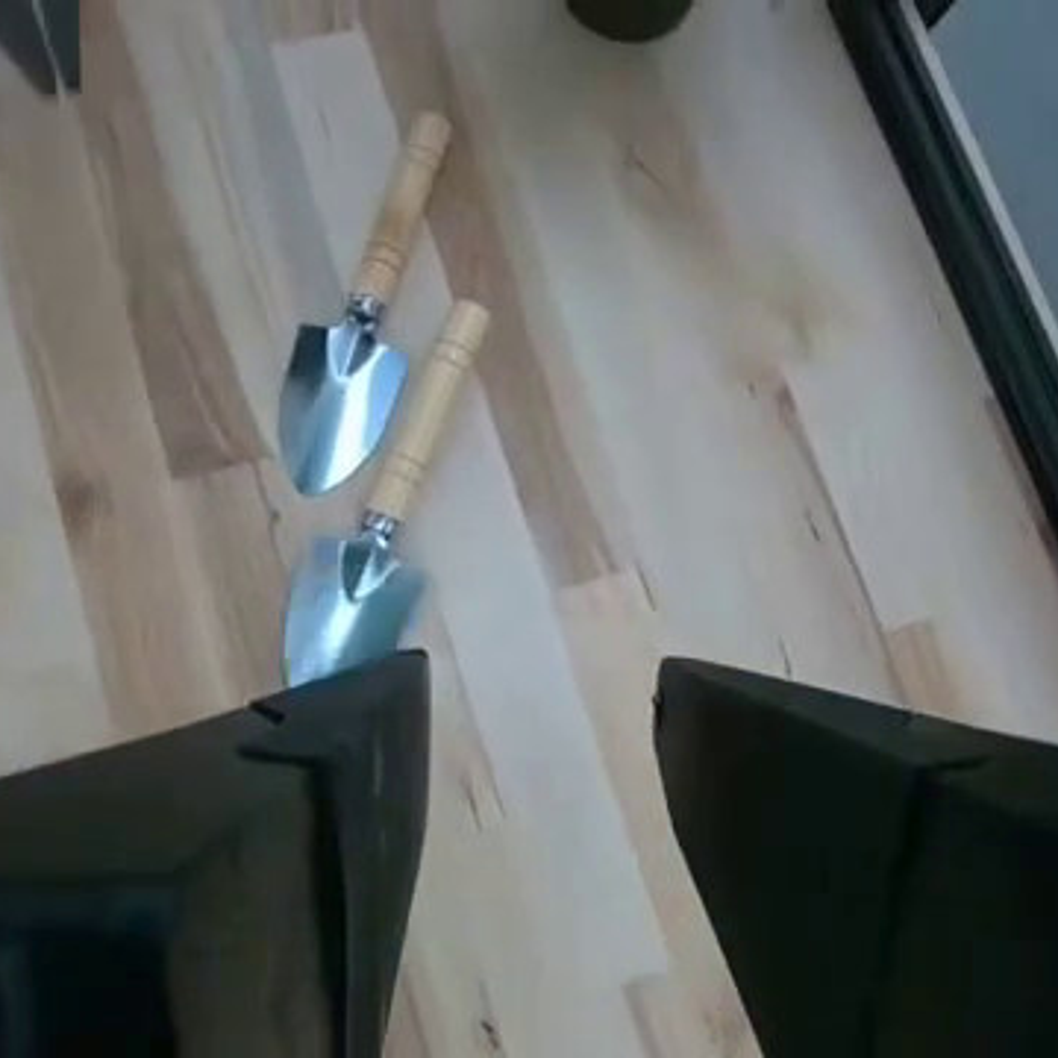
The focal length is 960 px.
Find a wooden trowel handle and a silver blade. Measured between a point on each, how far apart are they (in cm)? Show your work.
Wooden trowel handle: at (465, 327), depth ≈ 40.7 cm
Silver blade: at (342, 392), depth ≈ 39.3 cm
Gap in the image plane ≈ 5.9 cm
Depth gap = 40.7 − 39.3 = 1.4 cm
Straight-line distance = √(gap in the image plane² + depth gap²) = √(5.9² + 1.4²) = 6.1 cm
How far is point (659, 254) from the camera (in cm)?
43.1
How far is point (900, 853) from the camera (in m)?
0.064
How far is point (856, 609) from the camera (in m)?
0.405
